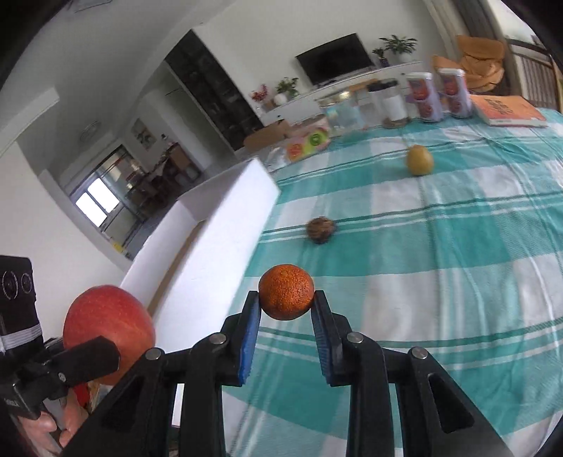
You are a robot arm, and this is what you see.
If the arm swaps the places of the dark brown wrinkled fruit located at (319, 230) and the yellow-green fruit located at (419, 160), which way does the dark brown wrinkled fruit located at (319, 230) travel in the image, left or right?
A: left B: right
Answer: B
Suppose the dark brown wrinkled fruit located at (319, 230) is dragged straight away from the yellow-green fruit located at (419, 160). Which way does it move in the camera's view, left or right?
A: left B: right
Answer: A
If this photo were turned upside down, which would then appear lower in it: the yellow-green fruit located at (419, 160) or the dark brown wrinkled fruit located at (319, 230)?
A: the yellow-green fruit B: the dark brown wrinkled fruit
Answer: A
